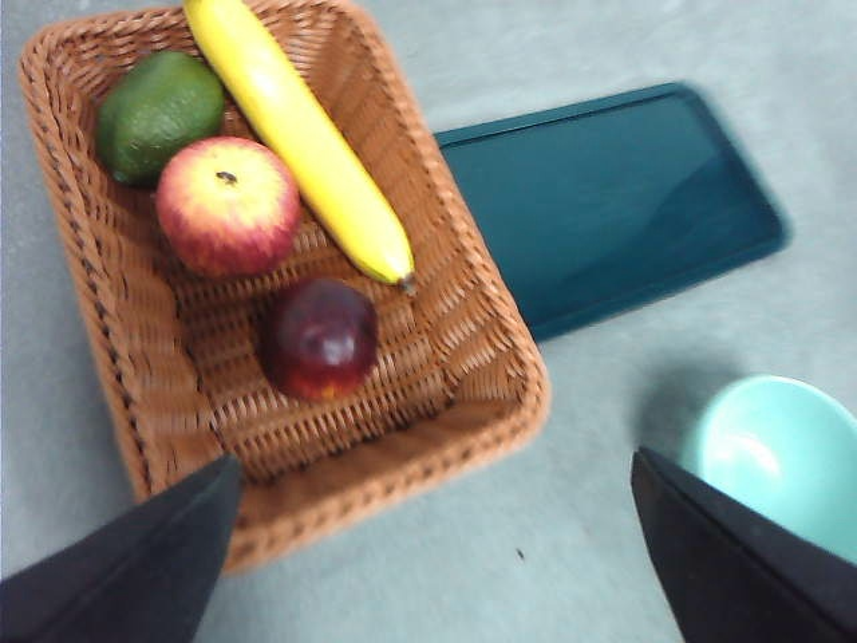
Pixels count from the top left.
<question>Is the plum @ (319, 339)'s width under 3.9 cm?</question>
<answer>no</answer>
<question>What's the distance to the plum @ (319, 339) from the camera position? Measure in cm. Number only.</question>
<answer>28.4</answer>
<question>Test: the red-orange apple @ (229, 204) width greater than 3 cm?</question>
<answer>yes</answer>
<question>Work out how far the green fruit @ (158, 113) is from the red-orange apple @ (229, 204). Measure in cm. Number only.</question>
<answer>7.1</answer>
